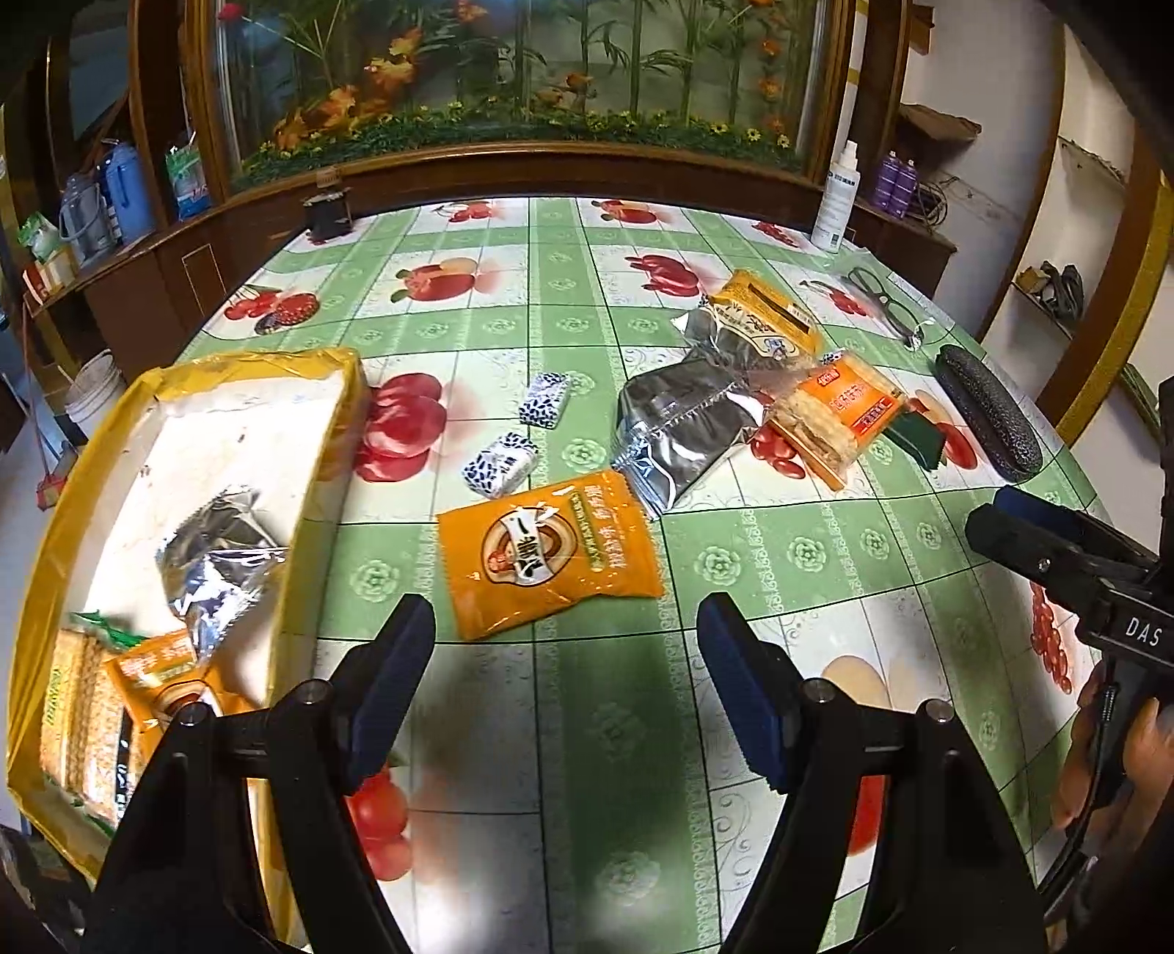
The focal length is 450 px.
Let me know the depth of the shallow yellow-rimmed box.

230 millimetres

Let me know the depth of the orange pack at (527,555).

183 millimetres

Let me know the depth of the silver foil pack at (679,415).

219 millimetres

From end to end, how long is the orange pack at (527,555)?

87 millimetres

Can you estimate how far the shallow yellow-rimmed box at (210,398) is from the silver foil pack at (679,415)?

295 millimetres

